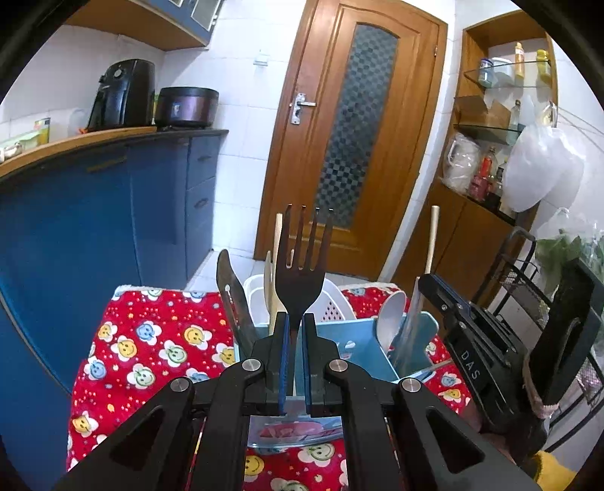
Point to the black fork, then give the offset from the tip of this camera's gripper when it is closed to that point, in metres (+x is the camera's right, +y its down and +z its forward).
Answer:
(302, 279), offset (0.003, -0.024, -0.005)

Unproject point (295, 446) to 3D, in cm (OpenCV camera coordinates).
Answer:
(-0.3, 19.4, 18.3)

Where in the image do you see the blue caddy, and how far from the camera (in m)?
(362, 340), 0.203 m

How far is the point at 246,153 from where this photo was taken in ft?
3.941

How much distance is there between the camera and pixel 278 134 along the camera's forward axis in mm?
1126

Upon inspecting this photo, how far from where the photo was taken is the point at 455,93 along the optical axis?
2.770ft

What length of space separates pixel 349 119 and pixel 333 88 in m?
0.195

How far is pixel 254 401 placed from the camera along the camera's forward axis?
0.064 metres

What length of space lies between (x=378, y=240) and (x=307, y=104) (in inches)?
36.40

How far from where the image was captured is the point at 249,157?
3.979 ft

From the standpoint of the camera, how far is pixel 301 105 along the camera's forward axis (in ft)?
3.400

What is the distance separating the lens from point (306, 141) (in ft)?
3.749

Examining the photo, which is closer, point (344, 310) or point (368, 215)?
point (344, 310)

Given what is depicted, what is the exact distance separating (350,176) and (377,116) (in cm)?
39.3

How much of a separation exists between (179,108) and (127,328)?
0.978 m

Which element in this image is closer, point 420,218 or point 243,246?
point 420,218

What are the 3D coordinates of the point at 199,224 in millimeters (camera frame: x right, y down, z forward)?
(-528, -186, 1167)

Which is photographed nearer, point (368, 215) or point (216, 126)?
point (216, 126)

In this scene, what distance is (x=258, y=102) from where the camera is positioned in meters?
1.049
